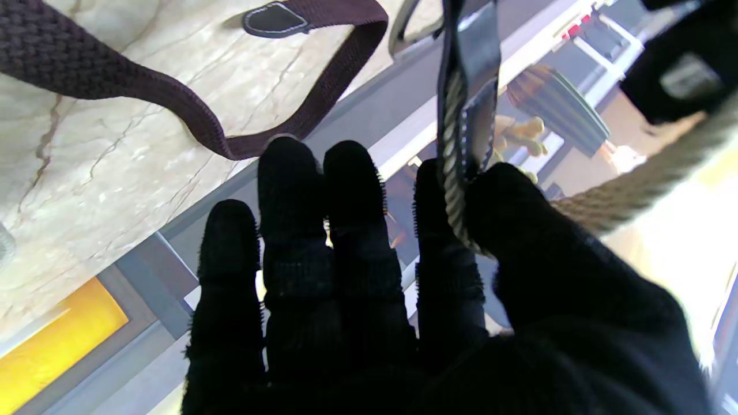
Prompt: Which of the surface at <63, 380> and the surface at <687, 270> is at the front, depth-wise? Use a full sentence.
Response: Comparing the surface at <63, 380> and the surface at <687, 270>, the smaller distance from the camera belongs to the surface at <63, 380>.

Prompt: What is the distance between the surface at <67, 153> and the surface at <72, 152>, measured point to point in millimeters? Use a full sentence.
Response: The distance separating the surface at <67, 153> and the surface at <72, 152> is roughly 2 mm.

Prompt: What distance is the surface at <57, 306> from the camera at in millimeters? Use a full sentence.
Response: The range from the camera to the surface at <57, 306> is 330 mm.

